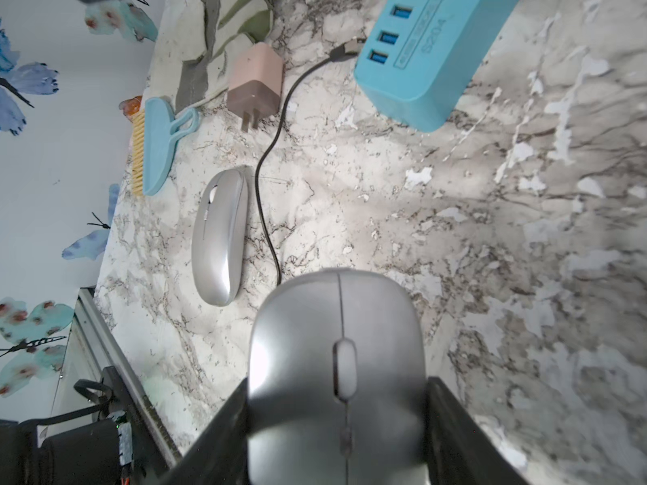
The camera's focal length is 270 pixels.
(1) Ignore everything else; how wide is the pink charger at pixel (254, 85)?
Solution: Around 4.5 centimetres
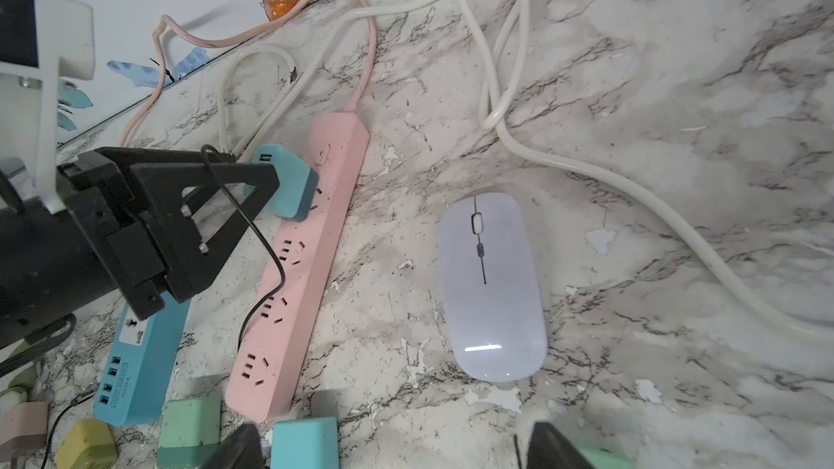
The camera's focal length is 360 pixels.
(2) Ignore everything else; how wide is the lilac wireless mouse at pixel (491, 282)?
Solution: Around 5.7 centimetres
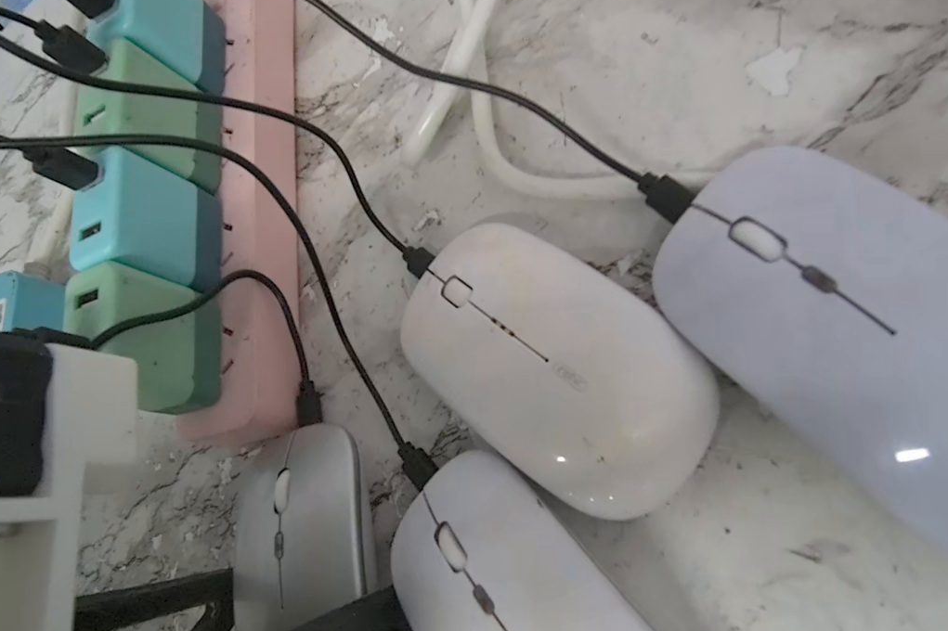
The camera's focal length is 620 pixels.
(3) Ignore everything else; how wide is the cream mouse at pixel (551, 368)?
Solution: Around 5.6 centimetres
